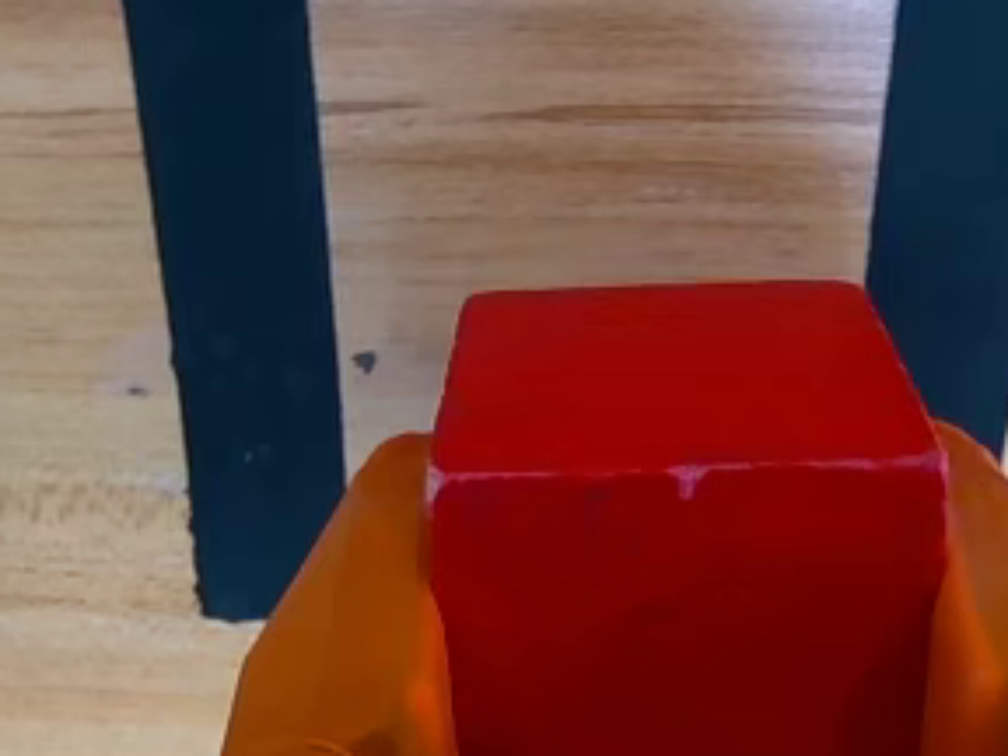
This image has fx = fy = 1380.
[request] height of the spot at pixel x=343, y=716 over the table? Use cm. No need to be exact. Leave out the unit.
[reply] 7
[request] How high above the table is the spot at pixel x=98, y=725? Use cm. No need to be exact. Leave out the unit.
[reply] 0
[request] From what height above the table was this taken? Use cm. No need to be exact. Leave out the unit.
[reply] 15
